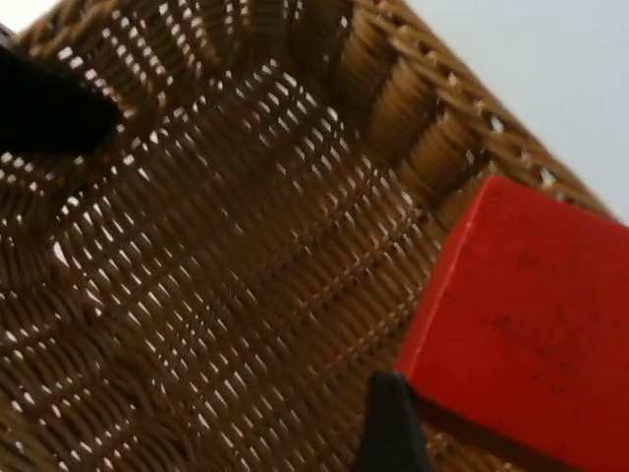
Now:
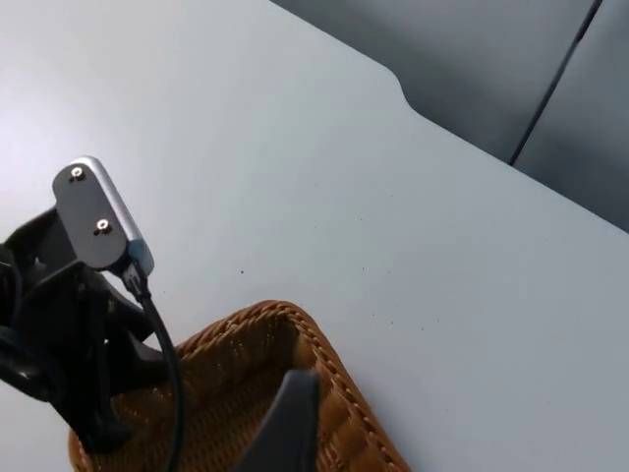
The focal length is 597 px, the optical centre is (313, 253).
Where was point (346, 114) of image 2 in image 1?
out of view
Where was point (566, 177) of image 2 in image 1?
out of view
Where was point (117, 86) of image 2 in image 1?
out of view
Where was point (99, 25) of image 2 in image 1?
out of view
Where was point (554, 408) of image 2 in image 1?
out of view
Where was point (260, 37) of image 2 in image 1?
out of view
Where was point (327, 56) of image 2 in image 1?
out of view
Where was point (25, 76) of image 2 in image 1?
out of view
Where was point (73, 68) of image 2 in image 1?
out of view
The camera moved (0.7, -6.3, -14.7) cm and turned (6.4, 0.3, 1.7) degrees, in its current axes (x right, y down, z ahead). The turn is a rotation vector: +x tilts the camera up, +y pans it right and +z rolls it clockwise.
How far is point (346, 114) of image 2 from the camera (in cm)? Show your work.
In image 1: out of view, so can't triangulate
Depth by eye: about 61.3 cm
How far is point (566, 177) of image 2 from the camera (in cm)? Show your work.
In image 1: out of view, so can't triangulate
Depth by eye: about 66.7 cm
